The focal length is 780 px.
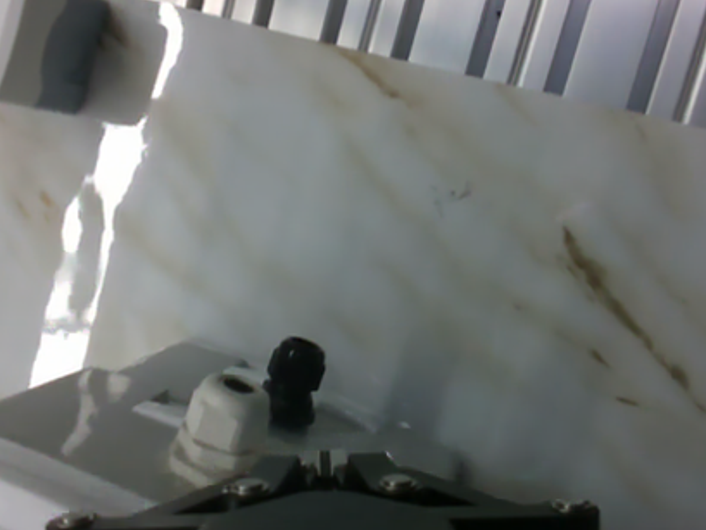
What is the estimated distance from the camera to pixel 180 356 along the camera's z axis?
41.0cm

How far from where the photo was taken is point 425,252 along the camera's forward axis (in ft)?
1.35

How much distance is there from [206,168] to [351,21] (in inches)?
4.47

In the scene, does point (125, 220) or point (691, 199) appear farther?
point (125, 220)

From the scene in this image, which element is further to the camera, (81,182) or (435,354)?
(81,182)

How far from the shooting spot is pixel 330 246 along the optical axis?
42.3cm

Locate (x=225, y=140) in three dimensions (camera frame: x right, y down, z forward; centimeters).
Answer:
(-7.1, -6.9, 43.3)

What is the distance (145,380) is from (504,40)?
0.24 m

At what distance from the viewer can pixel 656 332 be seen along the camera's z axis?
0.39 m

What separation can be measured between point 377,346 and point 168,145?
164 mm

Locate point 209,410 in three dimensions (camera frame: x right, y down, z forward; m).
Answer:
(-0.048, 0.049, 0.262)

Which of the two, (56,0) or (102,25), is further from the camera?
(102,25)

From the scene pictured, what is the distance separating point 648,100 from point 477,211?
0.10 metres

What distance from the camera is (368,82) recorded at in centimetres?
41.1

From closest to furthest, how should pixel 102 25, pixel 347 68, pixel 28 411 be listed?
pixel 28 411 < pixel 347 68 < pixel 102 25

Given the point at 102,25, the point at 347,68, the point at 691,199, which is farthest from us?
the point at 102,25

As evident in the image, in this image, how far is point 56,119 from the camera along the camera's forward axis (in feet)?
1.50

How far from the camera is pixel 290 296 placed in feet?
1.42

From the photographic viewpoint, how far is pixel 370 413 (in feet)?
1.38

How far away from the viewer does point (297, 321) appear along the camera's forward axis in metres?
0.43

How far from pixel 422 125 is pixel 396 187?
0.04 m

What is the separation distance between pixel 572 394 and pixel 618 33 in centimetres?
18.0

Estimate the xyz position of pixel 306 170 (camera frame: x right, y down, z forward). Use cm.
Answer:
(-2.5, -5.2, 42.3)
